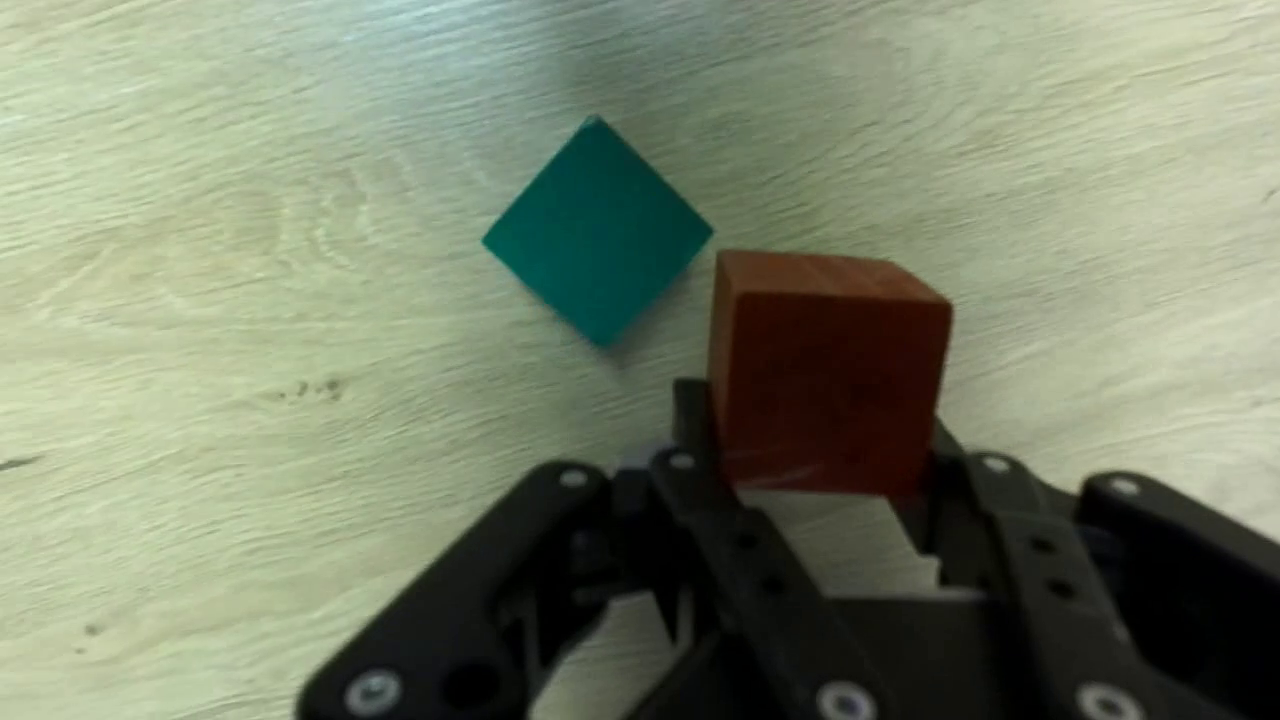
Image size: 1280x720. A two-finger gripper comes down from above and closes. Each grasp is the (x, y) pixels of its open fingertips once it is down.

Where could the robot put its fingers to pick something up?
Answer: [[509, 147], [669, 299]]

